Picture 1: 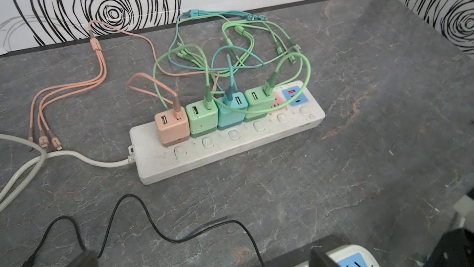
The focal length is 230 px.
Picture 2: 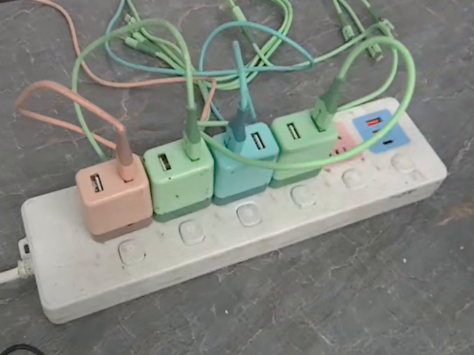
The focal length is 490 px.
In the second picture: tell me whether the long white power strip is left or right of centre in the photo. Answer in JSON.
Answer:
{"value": "left"}
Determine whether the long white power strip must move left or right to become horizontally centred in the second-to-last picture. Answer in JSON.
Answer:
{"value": "right"}
